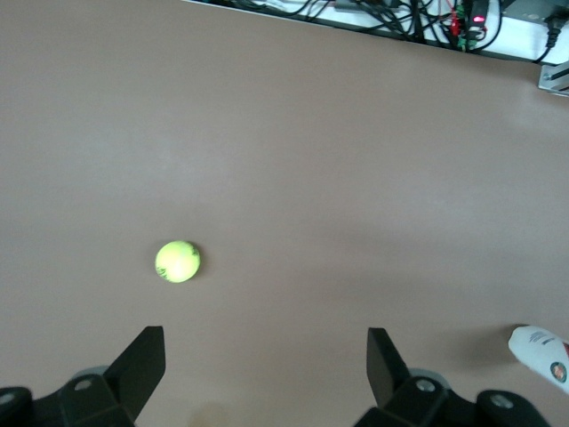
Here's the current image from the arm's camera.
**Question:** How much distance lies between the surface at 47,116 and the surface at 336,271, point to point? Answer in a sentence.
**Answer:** That's roughly 56.9 centimeters.

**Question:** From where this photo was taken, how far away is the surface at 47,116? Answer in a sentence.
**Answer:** I'd estimate 58.4 centimeters.

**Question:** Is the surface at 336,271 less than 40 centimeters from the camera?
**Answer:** no

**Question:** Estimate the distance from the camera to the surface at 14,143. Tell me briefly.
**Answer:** Roughly 58.5 centimeters.

